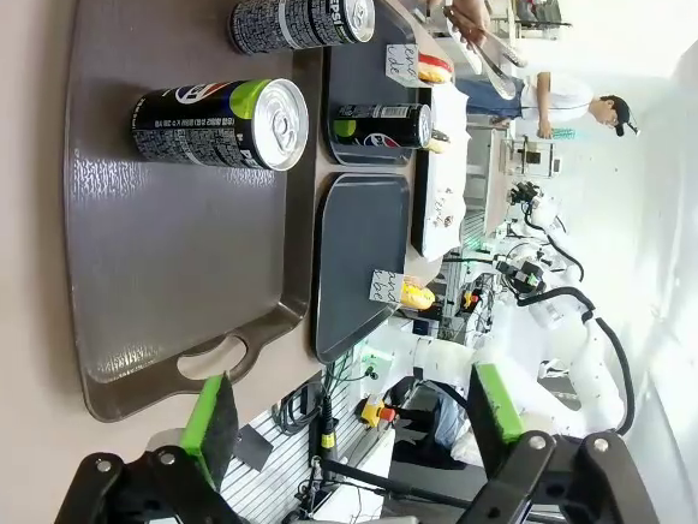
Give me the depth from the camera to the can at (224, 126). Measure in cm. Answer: 22.4 cm
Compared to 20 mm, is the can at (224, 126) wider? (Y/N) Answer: Y
